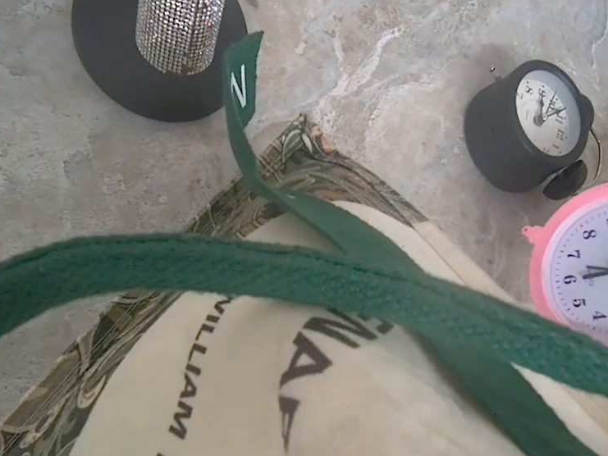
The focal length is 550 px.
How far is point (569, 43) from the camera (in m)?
0.509
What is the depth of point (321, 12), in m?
0.414
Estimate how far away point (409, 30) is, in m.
0.442
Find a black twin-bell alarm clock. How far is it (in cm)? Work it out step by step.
Position in the image: (527, 118)
Endpoints: (465, 119), (589, 135)
Apparent size = √((589 - 465)² + (135 - 119)²) = 125 px
Real size ≈ 10.1 cm
Distance from the camera = focal length × real size / apparent size = 550 × 10.1 / 125 = 44.4 cm
